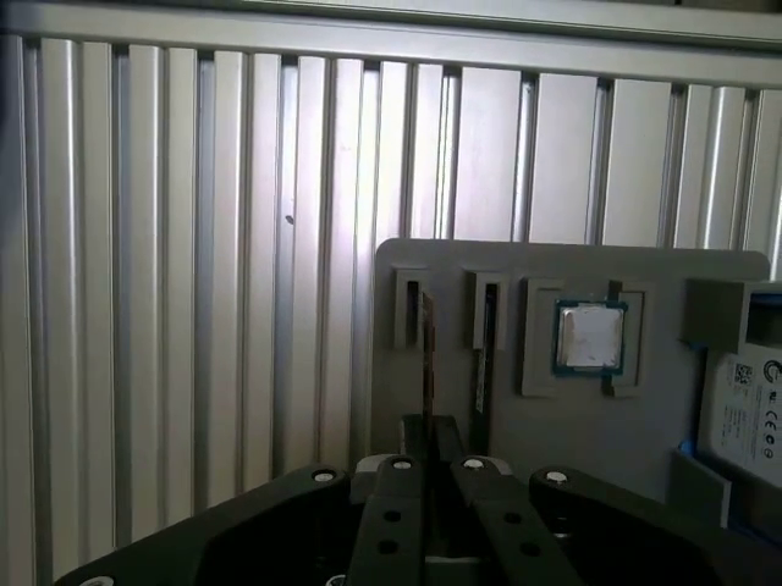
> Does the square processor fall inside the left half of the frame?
no
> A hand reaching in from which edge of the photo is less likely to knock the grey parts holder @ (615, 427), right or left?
left
